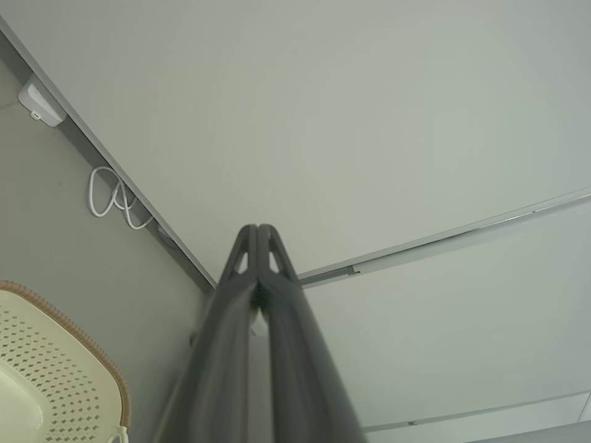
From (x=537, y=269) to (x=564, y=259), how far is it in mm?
76

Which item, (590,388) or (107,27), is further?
(590,388)

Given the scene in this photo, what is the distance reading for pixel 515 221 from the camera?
839mm

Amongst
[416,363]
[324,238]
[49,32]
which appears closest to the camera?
[49,32]

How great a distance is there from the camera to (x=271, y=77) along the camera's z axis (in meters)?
0.59

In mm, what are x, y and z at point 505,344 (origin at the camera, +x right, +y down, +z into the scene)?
(788, 464, 1192)

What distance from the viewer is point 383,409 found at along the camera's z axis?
1519mm

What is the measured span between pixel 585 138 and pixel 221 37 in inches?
32.49

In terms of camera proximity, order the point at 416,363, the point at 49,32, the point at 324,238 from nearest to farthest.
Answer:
the point at 49,32, the point at 324,238, the point at 416,363

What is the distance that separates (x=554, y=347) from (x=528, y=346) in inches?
4.27

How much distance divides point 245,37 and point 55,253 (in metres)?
0.56

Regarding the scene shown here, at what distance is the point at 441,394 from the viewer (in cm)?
142.7

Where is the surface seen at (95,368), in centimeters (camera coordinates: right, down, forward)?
(-29.5, 22.0, 42.0)

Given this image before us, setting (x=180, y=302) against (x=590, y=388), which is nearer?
(x=180, y=302)

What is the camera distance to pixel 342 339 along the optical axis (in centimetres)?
115.9

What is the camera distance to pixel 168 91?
1.960 feet

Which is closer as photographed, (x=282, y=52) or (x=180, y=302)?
(x=282, y=52)

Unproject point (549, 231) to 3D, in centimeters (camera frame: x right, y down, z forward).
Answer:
(68.4, 2.5, 85.3)

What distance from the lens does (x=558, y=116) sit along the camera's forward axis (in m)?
0.67

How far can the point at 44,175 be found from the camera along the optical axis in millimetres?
575

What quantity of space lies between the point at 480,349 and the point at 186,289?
111.5 centimetres

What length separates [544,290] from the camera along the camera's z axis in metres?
1.00

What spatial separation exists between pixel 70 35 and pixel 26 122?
0.682ft
